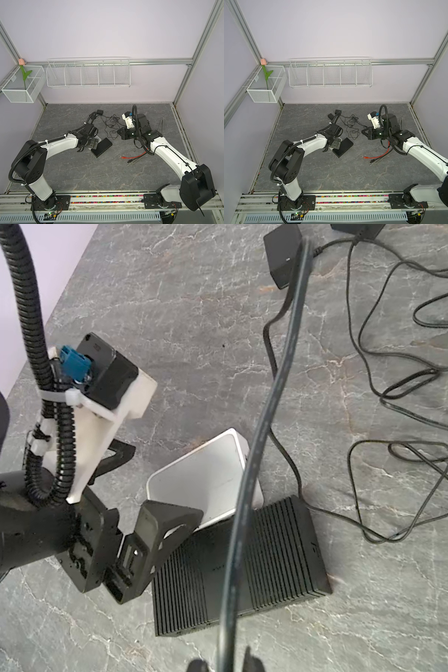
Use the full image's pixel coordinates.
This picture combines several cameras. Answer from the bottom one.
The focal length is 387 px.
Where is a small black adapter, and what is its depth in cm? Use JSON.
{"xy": [284, 256], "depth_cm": 36.6}
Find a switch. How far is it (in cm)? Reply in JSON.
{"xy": [285, 554], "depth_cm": 27.2}
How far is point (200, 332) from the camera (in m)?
0.434
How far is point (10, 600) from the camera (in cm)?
46.2
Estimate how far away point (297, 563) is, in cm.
26.5
